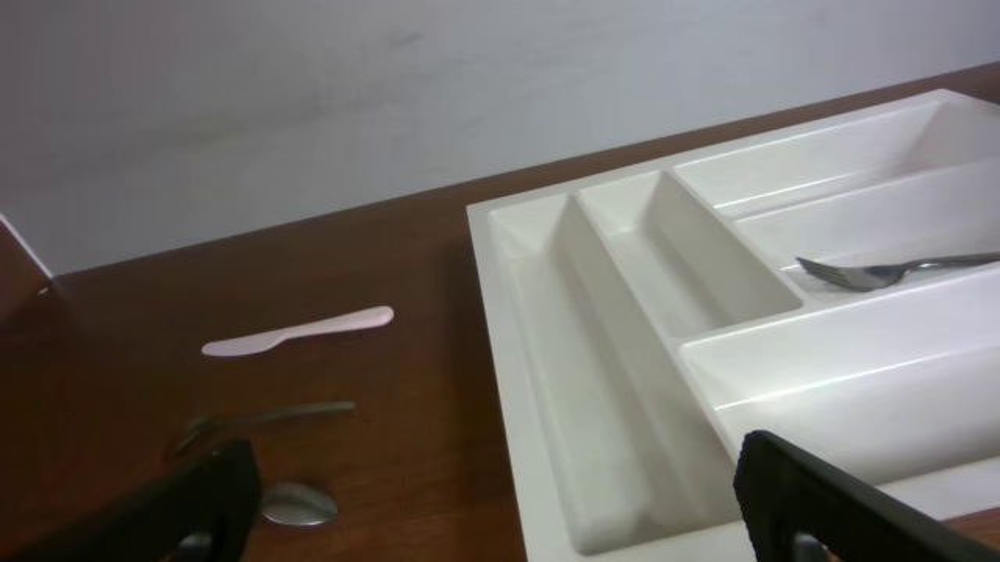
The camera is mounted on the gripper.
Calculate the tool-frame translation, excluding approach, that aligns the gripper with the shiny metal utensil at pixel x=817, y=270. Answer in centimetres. Right: 22.1 cm, down: 7.6 cm.
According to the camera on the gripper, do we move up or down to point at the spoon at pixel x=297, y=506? Down.
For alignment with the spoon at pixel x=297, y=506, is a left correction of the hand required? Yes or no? Yes.
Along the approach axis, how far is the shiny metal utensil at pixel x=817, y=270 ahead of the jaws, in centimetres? Approximately 25.0 cm.
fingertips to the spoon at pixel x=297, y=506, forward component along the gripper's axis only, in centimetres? Approximately 12.5 cm.
